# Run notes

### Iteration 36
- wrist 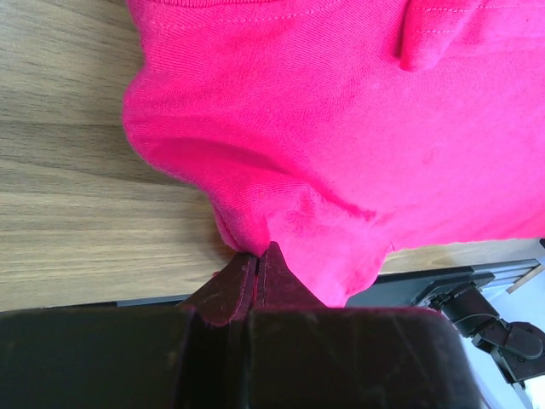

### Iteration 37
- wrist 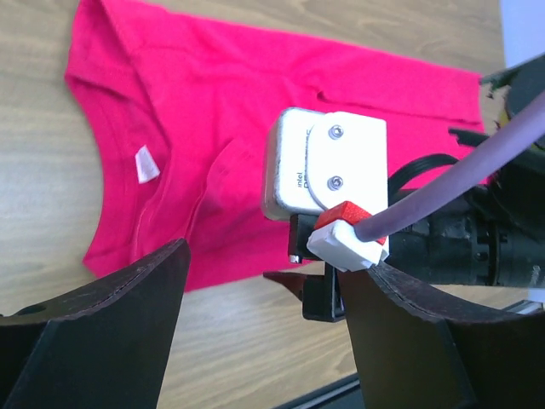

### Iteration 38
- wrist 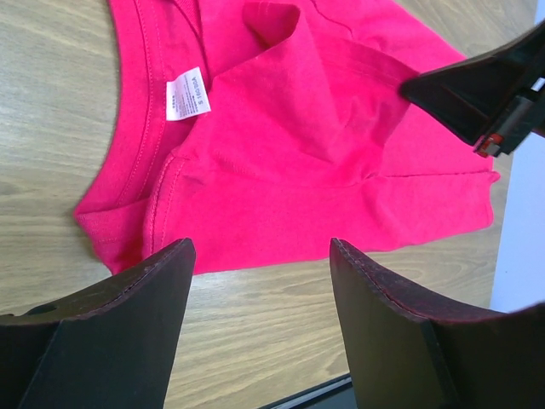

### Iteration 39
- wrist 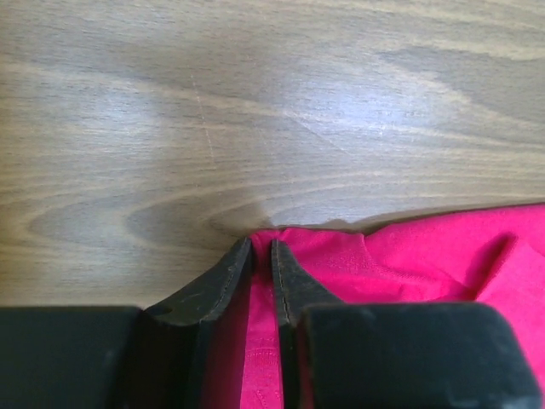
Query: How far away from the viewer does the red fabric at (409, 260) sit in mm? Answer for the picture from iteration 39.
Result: 164 mm
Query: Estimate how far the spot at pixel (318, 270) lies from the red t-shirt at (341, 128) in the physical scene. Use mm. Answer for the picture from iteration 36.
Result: 121 mm
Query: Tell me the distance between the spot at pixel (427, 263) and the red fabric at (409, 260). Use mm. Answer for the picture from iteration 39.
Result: 11 mm
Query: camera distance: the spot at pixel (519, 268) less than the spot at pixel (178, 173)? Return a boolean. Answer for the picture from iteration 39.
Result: false
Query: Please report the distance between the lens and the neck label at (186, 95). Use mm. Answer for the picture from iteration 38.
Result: 205 mm
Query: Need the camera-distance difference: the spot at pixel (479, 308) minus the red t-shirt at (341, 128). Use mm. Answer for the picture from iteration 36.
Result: 310 mm
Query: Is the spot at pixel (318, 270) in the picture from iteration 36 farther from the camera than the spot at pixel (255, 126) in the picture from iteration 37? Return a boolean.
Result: false
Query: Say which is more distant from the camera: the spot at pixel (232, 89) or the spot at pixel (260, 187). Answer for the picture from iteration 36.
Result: the spot at pixel (260, 187)
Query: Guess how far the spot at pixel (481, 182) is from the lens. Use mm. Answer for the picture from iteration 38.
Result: 563 mm
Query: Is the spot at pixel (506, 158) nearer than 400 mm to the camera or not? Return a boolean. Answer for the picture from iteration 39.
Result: true
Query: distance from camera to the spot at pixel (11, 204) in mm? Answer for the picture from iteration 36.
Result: 127 mm
